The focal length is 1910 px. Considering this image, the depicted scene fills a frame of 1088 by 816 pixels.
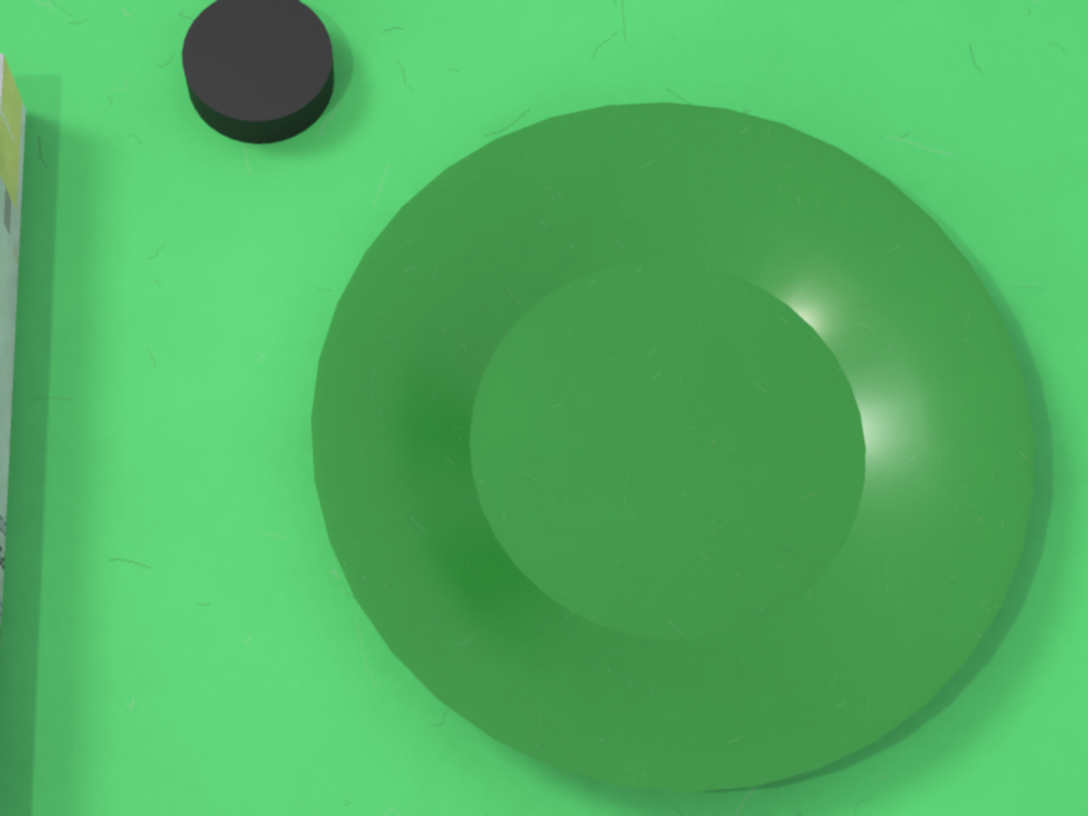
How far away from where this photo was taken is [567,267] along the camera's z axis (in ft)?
1.54

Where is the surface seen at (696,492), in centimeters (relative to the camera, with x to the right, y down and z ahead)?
(3.6, 2.0, 45.3)

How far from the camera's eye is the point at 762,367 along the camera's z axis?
465 millimetres

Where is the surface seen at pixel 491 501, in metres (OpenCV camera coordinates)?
(-0.012, 0.022, 0.449)

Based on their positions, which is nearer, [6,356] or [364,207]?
[6,356]

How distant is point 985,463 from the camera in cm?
44.8

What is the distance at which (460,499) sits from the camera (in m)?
0.45

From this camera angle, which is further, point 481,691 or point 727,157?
point 727,157

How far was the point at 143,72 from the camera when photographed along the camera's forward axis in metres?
0.48

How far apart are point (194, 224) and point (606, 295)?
10.3cm

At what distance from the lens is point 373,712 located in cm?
43.4

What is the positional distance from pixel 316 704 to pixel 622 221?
139 millimetres

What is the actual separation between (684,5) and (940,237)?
0.10 m

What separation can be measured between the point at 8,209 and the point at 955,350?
0.749 ft

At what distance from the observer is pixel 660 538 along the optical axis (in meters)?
0.45

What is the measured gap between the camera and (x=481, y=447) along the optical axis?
0.45 m

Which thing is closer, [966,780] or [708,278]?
[966,780]
